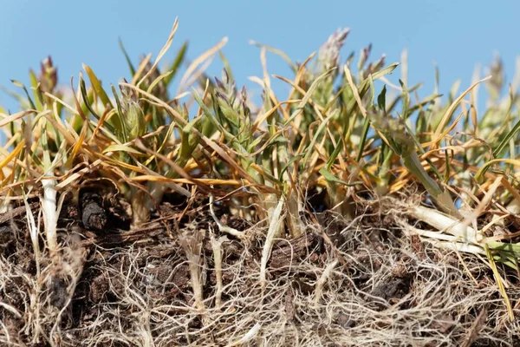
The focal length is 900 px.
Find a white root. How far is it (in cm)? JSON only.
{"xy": [270, 239], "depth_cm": 13.8}
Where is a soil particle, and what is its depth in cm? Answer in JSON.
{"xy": [93, 212], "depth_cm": 14.0}
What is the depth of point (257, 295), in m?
0.14
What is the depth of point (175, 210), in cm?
14.6
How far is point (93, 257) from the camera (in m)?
0.14
